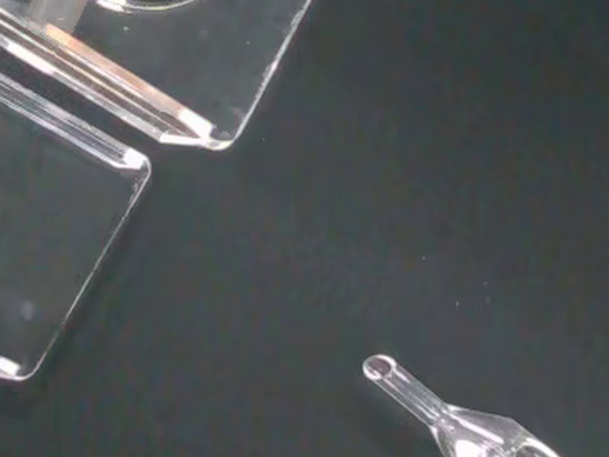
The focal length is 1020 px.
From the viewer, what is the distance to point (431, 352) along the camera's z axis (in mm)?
431

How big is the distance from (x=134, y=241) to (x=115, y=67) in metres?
0.19

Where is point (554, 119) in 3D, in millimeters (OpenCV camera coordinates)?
(127, -56, 508)

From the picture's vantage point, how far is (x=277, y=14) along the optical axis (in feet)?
0.76

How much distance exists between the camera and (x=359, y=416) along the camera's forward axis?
16.04 inches

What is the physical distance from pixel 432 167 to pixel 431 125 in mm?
21

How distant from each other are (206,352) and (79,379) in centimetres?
4.7

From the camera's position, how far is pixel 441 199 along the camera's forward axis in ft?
1.51

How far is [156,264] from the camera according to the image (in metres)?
0.39

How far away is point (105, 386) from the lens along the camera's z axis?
371mm

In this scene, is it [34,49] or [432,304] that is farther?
[432,304]

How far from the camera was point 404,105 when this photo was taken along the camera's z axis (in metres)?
0.47

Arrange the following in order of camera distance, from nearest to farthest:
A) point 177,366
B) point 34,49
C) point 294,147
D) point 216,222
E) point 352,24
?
1. point 34,49
2. point 177,366
3. point 216,222
4. point 294,147
5. point 352,24

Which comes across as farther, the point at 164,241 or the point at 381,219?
the point at 381,219

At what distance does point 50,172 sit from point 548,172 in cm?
23.8

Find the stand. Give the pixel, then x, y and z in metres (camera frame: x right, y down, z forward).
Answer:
(202, 9), at (-0.022, -0.048, 0.223)

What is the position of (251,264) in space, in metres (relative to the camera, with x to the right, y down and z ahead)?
(-0.021, 0.014, 0.409)

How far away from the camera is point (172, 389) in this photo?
380 millimetres
